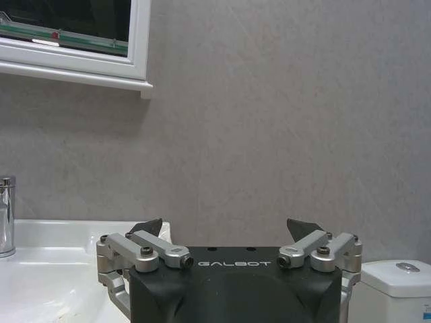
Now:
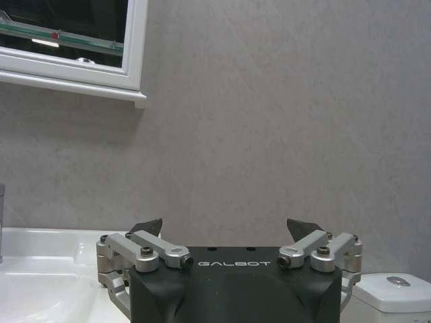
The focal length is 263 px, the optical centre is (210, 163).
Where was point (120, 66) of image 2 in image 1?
[125, 56]
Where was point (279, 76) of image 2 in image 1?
[284, 64]
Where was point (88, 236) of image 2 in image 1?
[99, 226]
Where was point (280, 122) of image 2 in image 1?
[286, 110]
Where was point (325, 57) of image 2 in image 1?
[330, 44]
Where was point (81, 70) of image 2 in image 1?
[86, 60]
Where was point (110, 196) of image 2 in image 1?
[119, 187]
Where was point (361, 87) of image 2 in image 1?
[366, 73]
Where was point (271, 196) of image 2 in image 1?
[278, 184]
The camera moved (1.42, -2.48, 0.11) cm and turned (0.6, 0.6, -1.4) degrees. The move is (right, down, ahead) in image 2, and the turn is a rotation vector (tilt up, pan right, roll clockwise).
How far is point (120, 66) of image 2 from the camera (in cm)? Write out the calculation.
Same point in image 1: (125, 56)
Lens distortion: small
Without the rotation = (125, 56) rotated by (-0.6, -0.6, 1.4) degrees = (125, 57)
Disparity in y = 57 - 66 = -9 px, too small to triangulate
Depth ~ 67.5 cm
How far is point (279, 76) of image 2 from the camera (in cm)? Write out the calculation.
Same point in image 1: (284, 64)
Lens distortion: small
Without the rotation = (284, 64) rotated by (-0.6, -0.6, 1.4) degrees = (283, 69)
Disparity in y = 69 - 76 = -7 px, too small to triangulate
Depth ~ 90.9 cm
